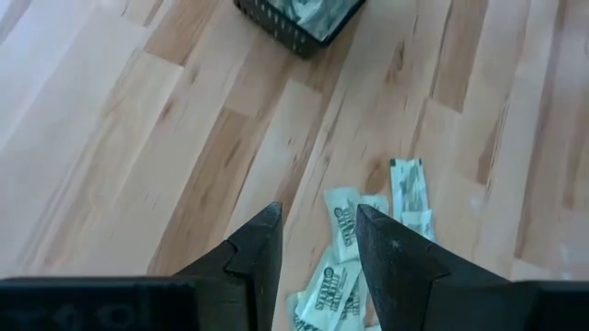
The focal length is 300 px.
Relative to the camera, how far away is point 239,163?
25.4 cm

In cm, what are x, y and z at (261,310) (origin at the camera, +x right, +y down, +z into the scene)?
(-0.9, 3.5, 7.3)

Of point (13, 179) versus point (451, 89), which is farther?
point (451, 89)

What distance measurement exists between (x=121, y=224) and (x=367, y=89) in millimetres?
245

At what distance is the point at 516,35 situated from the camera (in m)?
0.341

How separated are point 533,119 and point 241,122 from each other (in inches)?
12.31

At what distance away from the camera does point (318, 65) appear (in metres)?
0.285

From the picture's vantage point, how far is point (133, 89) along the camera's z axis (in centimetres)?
24.9

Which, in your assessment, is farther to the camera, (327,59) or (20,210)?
(327,59)

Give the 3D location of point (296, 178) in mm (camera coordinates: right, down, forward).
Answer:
(0, 9, 261)

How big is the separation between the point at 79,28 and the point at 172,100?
99 mm

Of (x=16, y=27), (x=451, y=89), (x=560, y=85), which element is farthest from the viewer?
(x=560, y=85)

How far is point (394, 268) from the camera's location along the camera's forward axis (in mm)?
75

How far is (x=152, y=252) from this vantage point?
229 millimetres

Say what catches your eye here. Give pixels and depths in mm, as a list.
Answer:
- wooden table [302,241]: 251 mm

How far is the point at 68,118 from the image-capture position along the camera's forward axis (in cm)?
23.5

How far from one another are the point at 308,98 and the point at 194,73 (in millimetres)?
104

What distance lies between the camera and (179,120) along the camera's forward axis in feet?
0.823
